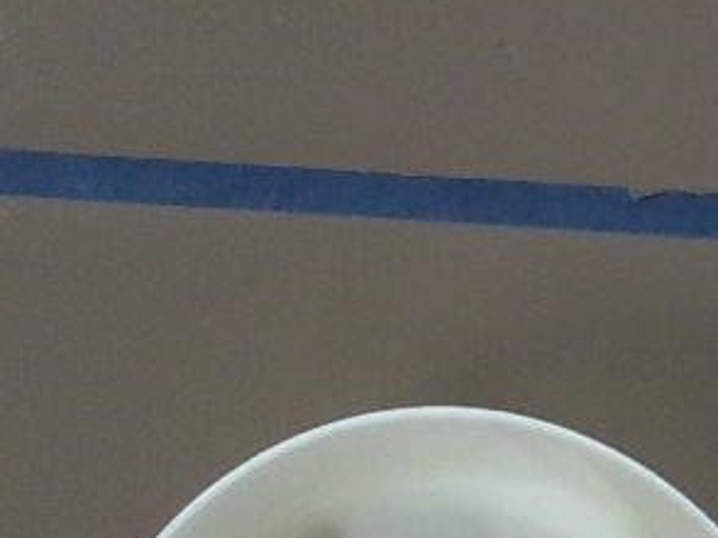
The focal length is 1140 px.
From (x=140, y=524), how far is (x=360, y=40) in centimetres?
10.7

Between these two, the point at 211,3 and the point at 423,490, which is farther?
the point at 211,3

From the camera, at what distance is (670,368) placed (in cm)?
21.7

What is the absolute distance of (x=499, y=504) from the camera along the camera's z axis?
206 mm

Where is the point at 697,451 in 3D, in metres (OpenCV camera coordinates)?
(0.066, 0.035, 0.214)

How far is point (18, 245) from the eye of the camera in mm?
242

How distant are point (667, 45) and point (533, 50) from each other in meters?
0.03

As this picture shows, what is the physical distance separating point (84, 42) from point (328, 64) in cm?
5.1

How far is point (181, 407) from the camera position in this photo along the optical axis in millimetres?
231

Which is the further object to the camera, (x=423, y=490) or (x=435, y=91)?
(x=435, y=91)

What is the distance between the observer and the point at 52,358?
0.24 m

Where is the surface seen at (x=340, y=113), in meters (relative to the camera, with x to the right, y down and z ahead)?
(-0.003, -0.032, 0.237)

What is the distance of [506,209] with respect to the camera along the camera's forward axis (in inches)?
8.99

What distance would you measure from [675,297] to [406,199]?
0.06 metres

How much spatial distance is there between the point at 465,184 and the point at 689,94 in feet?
0.16

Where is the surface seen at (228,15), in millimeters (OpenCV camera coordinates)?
(-27, -52, 244)

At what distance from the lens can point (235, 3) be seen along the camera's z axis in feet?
0.80

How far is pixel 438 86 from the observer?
0.771 ft

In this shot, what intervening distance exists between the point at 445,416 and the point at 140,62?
109mm

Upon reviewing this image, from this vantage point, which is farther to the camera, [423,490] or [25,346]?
[25,346]

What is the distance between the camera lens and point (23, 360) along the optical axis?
0.24 m
